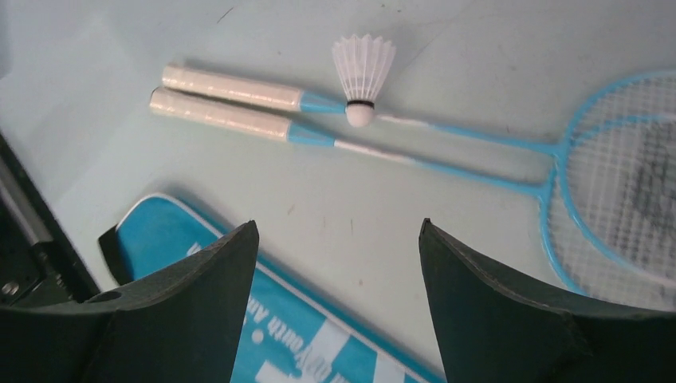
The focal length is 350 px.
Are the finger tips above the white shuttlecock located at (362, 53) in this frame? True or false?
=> false
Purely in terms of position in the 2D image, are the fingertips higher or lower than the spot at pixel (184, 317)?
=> higher
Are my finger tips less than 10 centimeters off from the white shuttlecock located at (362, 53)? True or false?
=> false
